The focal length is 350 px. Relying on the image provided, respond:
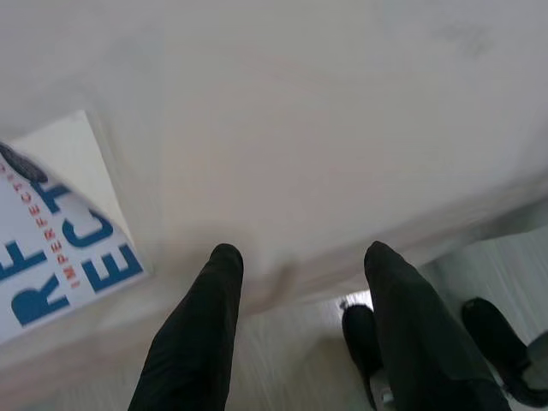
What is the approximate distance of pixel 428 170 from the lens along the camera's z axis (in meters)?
0.249

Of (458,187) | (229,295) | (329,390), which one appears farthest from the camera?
(329,390)

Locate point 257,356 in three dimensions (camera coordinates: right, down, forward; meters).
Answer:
(-0.037, 0.287, 0.661)

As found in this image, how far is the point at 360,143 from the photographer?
0.258 meters

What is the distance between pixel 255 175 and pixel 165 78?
0.119 meters

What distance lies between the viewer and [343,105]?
0.264 metres

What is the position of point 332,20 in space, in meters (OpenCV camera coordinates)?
(0.044, -0.147, 0.277)

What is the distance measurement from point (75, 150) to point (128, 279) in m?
0.122

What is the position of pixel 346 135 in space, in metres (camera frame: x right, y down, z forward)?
(0.052, -0.052, 0.260)

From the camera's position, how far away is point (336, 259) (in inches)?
10.29

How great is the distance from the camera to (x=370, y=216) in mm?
252

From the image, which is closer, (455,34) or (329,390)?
(455,34)

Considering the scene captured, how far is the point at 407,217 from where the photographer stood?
24.9cm

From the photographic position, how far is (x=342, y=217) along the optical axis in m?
0.253

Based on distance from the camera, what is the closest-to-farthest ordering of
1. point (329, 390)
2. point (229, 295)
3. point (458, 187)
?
point (229, 295), point (458, 187), point (329, 390)

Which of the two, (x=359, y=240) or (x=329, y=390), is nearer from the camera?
(x=359, y=240)

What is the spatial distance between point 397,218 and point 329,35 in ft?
0.502

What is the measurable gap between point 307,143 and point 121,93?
0.169 meters

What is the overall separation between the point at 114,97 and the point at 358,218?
23.0cm

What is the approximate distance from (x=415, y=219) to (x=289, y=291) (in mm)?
110

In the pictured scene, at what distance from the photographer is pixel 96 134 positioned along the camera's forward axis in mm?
297

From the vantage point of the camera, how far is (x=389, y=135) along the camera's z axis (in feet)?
0.839

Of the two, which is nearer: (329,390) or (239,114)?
(239,114)
